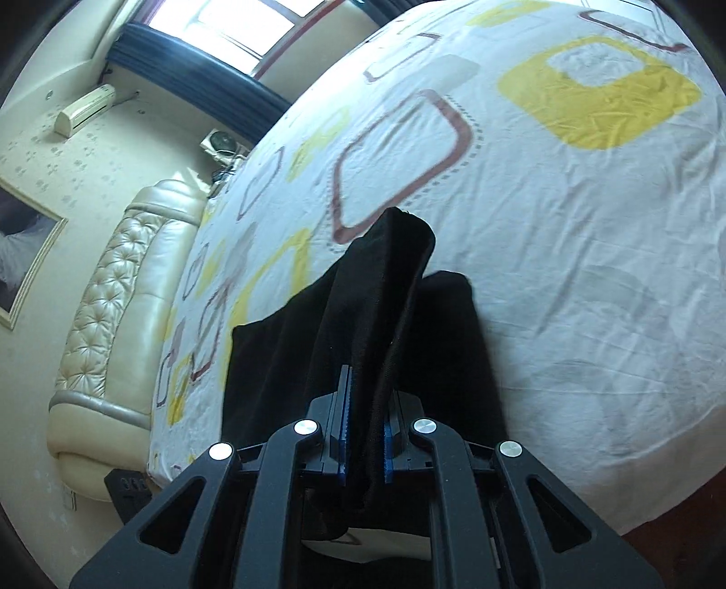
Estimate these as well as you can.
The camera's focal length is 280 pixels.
1. What's the front-to-back distance from the surface at (278, 526) to the surface at (265, 172), relative to the camera?
0.80 m
2. Now find how far the surface at (223, 162) is from the surface at (186, 210).
1.07 m
3. does the surface at (230, 251) sit further than 0.6 m away from the lens
yes
4. Taking 4 m as the threshold, is the surface at (220, 140) beyond it from the camera?
no
5. Looking at this photo, what's the depth of the surface at (186, 210)?
1.51 m
6. Is the surface at (164, 219) at less than 2.5 m from the camera?
yes
7. How far from the camera would you say the surface at (223, 162) is?
2.23 m
